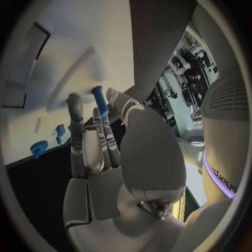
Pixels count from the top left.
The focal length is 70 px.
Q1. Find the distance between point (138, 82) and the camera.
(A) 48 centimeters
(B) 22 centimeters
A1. (B)

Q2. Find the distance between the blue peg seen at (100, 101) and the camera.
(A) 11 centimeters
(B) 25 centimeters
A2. (A)

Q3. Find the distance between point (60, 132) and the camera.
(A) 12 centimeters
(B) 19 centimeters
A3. (A)

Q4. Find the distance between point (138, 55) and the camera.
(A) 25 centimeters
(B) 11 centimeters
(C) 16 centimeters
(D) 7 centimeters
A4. (B)

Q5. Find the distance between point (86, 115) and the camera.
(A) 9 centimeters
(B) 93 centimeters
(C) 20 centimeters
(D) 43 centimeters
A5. (C)

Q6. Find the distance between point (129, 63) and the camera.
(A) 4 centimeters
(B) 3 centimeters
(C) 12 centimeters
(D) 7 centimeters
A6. (C)

